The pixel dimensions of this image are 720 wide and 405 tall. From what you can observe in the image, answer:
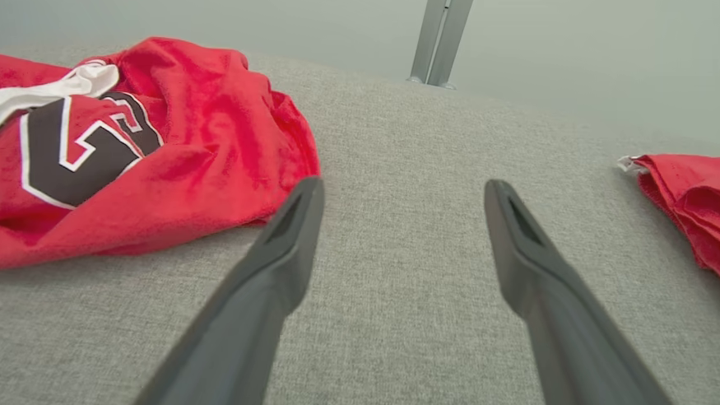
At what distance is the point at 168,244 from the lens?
203 millimetres

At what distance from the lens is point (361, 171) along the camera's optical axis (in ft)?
0.894

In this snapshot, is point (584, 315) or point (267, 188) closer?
point (584, 315)

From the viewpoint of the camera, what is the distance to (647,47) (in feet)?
2.264

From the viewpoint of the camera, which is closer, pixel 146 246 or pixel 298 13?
pixel 146 246

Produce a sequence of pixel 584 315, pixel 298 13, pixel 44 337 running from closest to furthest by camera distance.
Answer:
pixel 584 315 → pixel 44 337 → pixel 298 13

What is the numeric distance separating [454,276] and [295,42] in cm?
62.4

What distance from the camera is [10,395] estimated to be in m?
0.157

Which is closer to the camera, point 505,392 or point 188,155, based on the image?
point 505,392

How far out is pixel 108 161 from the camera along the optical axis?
0.199 meters

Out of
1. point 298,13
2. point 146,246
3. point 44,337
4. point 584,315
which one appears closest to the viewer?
point 584,315

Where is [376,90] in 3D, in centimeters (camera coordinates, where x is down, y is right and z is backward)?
(-10.9, 1.6, -38.3)

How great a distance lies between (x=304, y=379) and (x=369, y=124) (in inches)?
7.96

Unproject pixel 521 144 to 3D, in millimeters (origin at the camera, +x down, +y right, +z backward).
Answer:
(-50, 140, -337)

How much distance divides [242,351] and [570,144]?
366mm

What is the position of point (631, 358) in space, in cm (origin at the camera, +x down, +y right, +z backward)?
(2.4, 4.2, -6.1)

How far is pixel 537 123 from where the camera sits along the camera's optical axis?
385 mm

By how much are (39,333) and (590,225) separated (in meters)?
0.303

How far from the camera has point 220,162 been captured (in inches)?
8.77

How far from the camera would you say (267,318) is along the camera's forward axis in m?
0.076

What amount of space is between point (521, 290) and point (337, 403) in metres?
0.117

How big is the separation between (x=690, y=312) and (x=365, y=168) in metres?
0.215

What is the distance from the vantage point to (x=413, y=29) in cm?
69.3
